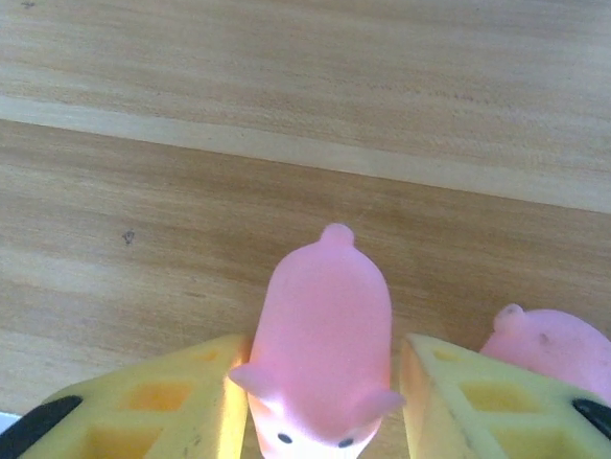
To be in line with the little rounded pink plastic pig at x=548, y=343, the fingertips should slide 43 mm right.
